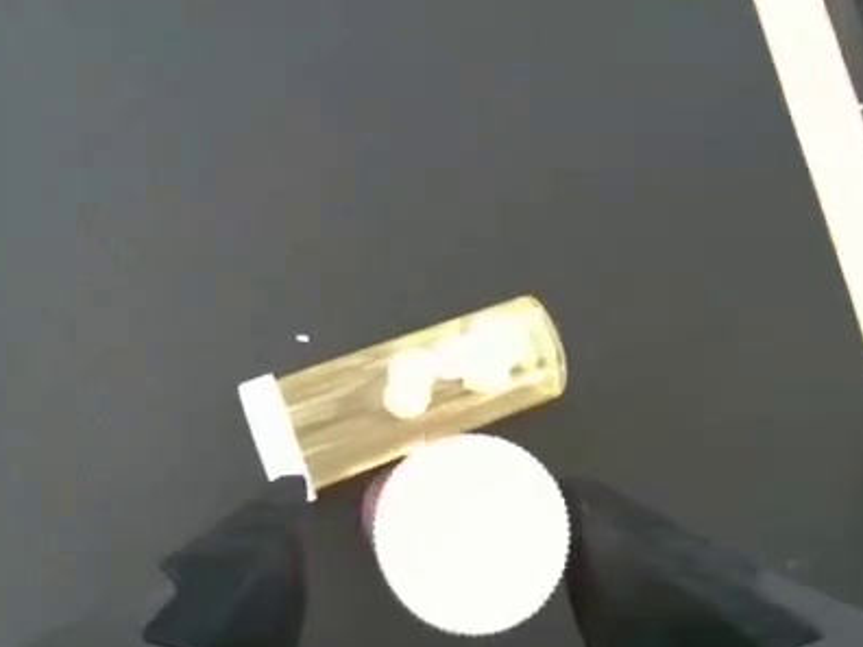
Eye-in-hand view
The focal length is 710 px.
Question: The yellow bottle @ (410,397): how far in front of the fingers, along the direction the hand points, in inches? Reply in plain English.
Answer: Estimated 1.4 inches.

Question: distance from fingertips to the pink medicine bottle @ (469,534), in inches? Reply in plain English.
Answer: Approximately 0.6 inches.

